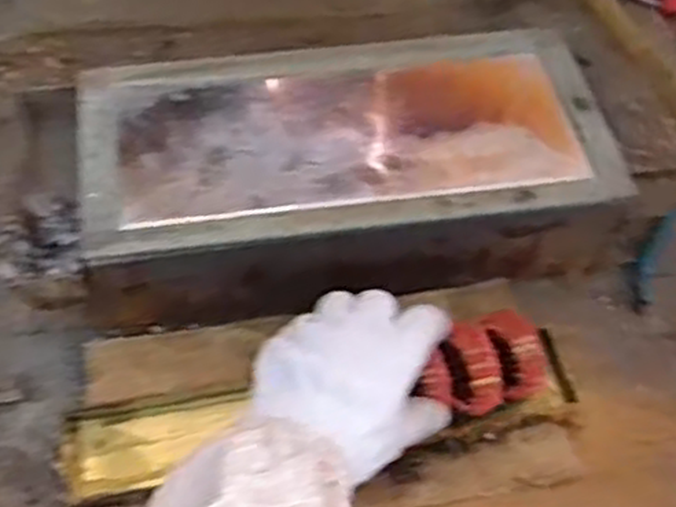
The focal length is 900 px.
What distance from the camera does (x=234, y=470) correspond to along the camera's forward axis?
35.9 cm

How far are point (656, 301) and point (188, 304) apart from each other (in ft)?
1.00

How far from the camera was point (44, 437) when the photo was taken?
1.741 feet

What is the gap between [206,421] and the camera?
0.53 meters

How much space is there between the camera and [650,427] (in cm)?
53.5

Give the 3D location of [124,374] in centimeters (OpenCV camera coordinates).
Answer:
(-13.1, 7.5, 55.6)

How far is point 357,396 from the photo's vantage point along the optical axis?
0.43 metres

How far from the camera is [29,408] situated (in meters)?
0.54

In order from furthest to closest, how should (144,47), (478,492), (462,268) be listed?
(144,47) → (462,268) → (478,492)

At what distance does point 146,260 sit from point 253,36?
1.067ft

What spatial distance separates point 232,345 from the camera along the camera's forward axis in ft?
1.85

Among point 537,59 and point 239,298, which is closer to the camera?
point 239,298

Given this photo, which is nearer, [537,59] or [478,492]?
[478,492]

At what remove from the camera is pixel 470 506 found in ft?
1.67

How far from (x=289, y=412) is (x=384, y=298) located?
0.10 m

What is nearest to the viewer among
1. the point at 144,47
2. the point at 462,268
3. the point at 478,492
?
the point at 478,492

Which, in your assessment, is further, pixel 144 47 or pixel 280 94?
pixel 144 47

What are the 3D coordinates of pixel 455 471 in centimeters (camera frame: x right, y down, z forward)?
(6.9, 12.8, 52.4)

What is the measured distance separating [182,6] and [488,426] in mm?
483

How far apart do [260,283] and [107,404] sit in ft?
0.38

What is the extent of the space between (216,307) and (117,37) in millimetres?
325

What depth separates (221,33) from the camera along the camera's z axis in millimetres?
785

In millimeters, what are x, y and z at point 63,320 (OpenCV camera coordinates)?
(-180, 45, 597)
